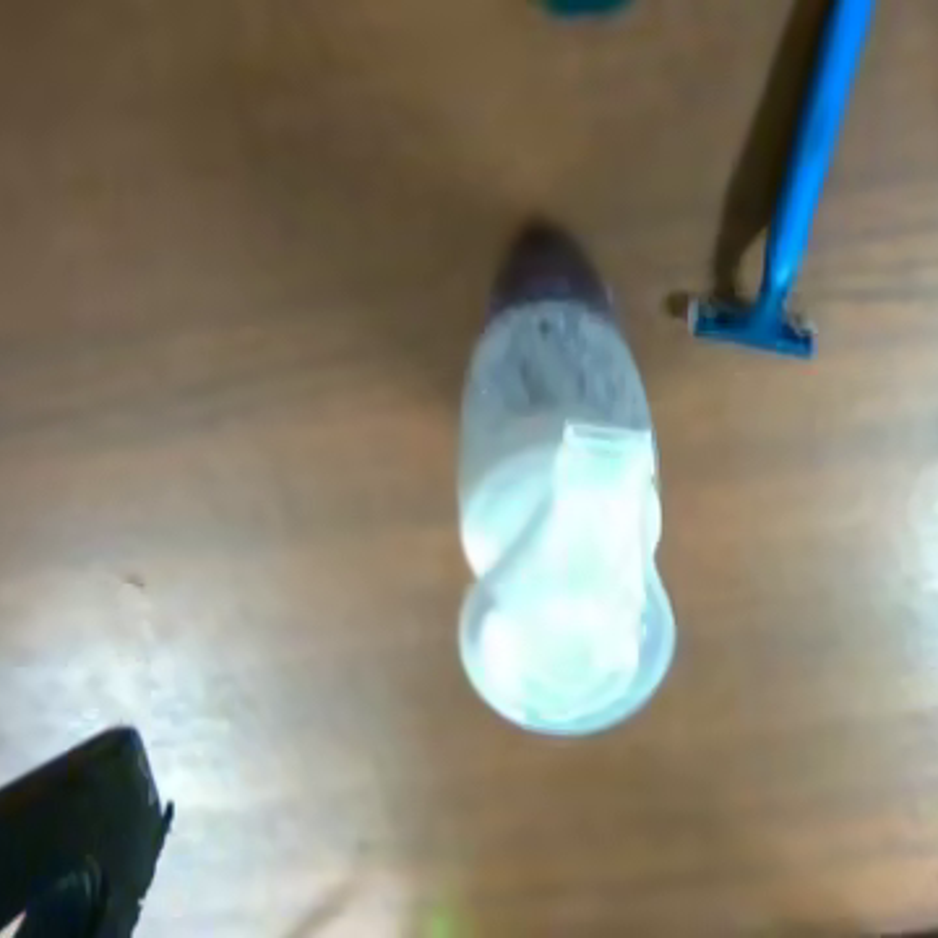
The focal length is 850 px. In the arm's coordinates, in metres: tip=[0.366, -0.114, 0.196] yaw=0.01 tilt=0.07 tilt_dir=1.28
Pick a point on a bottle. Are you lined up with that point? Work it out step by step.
Bottle: pixel (564, 621)
Where the gripper would land: (559, 581)
Error right in the image ≈ 0.001 m
Error up in the image ≈ -0.007 m
Image right, in the arm's axes = (cos(yaw), sin(yaw)) = (cos(0.01), sin(0.01)) = (1.000, 0.010)
Image up, in the arm's axes = (-sin(yaw), cos(yaw)) = (-0.010, 1.000)
Move = error right · image right + error up · image up = 0.001 · (1.000, 0.010) + (-0.007) · (-0.010, 1.000) = (0.001, -0.007) m
Goal = tip + move = (0.366, -0.114) + (0.001, -0.007) = (0.367, -0.121) m
Distance to move = √(0.001² + (-0.007)²) = 0.007 m
Lined up (within 0.02 m)? 0.007 < 0.02, so yes
